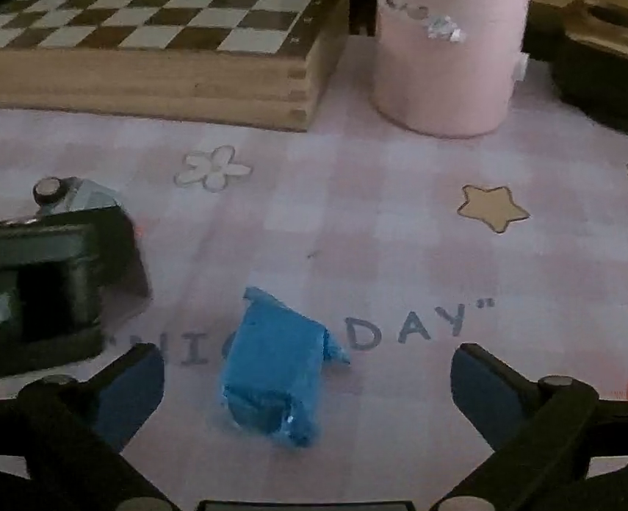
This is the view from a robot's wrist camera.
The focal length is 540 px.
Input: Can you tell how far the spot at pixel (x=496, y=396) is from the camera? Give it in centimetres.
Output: About 10.3cm.
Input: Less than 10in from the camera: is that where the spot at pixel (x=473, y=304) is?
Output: Yes.
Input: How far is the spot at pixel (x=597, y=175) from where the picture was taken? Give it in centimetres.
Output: About 27.3cm.
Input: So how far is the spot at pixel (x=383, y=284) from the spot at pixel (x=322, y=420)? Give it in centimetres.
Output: About 6.5cm.
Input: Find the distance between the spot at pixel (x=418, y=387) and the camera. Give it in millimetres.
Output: About 189mm.
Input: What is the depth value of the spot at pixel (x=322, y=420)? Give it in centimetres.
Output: About 18.0cm.
